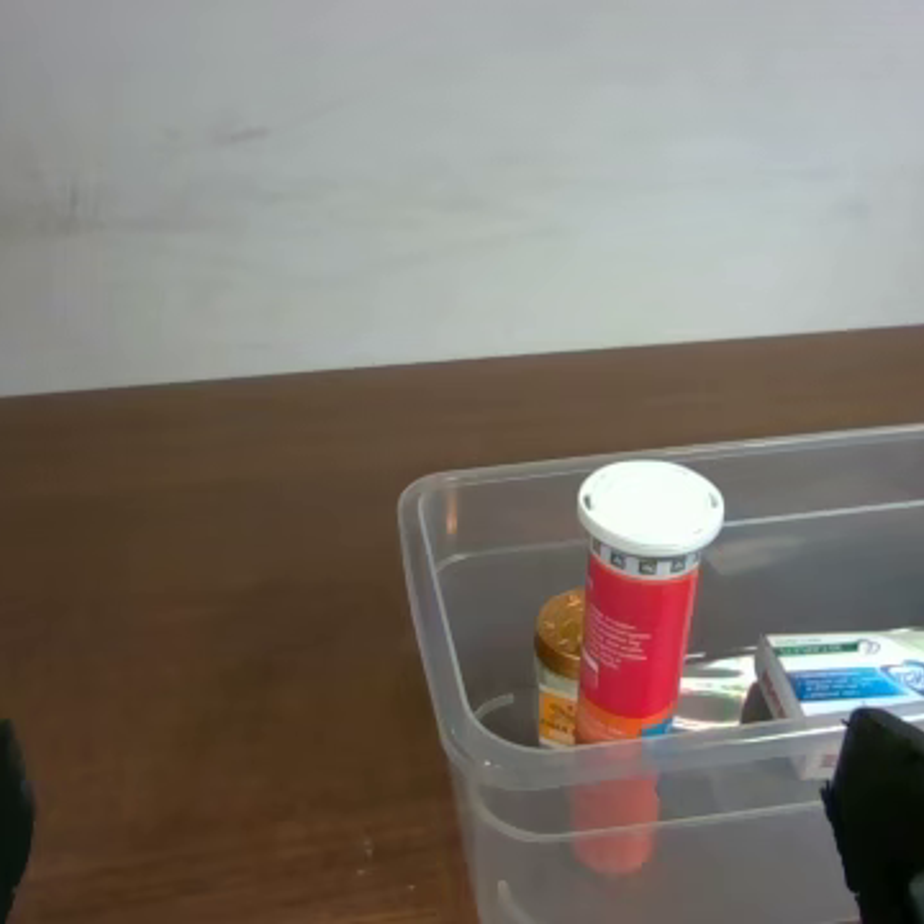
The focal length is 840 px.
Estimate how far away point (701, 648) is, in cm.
35.3
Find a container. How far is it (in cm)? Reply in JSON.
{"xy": [894, 524], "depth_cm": 33.4}
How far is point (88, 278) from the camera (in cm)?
57.9
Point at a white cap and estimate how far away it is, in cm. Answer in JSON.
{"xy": [650, 504], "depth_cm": 20.2}
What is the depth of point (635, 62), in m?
0.562
